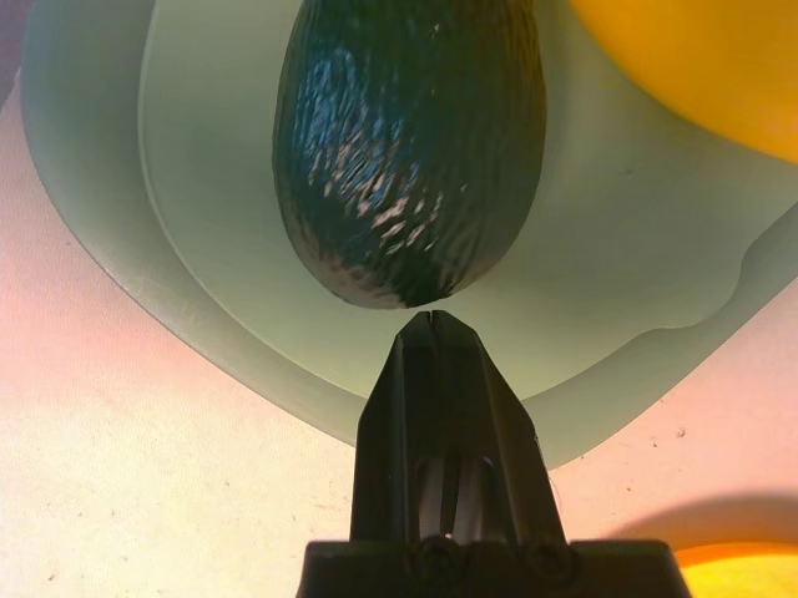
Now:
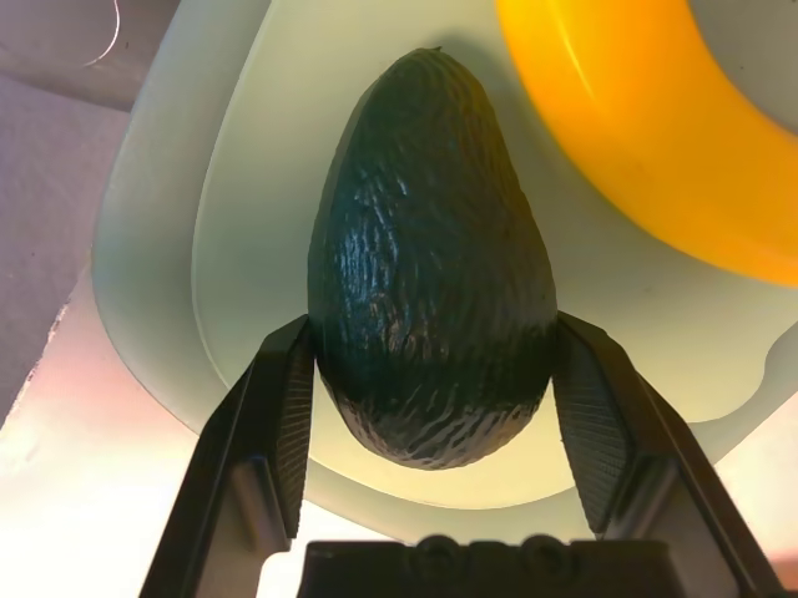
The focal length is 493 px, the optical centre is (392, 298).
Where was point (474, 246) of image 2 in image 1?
[455, 25]
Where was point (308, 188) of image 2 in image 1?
[280, 20]
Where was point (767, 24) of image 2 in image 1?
out of view
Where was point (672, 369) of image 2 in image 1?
[648, 264]
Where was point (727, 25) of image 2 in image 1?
out of view
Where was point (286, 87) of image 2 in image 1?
out of view
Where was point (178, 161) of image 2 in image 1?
out of view
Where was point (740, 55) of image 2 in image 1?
out of view
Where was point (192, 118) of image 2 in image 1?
out of view
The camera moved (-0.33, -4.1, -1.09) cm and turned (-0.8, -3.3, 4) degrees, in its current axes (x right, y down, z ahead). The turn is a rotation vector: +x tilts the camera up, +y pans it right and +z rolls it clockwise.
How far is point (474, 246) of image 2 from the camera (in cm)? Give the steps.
In image 1: (455, 25)
Lens distortion: small
Corrected for the turn = (455, 25) rotated by (0.8, 3.3, -4) degrees = (465, 9)
Shift in y = 9 - 246 = -237 px
Pixels from centre = 9 - 298 = -289 px
Depth = (focal length · move down - pixels from centre · move ahead) / shift = (493 · (-4.1) - (-289) · (-1.09)) / (-237) = (-2021.3 - 315.01) / (-237) = -2336.31 / (-237) = 9.9 cm
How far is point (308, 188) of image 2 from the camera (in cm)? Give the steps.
In image 1: (280, 20)
Lens distortion: small
Corrected for the turn = (280, 20) rotated by (0.8, 3.3, -4) degrees = (290, 22)
Shift in y = 22 - 188 = -166 px
Pixels from centre = 22 - 298 = -276 px
Depth = (focal length · move down - pixels from centre · move ahead) / shift = (493 · (-4.1) - (-276) · (-1.09)) / (-166) = (-2021.3 - 300.84) / (-166) = -2322.14 / (-166) = 14.0 cm
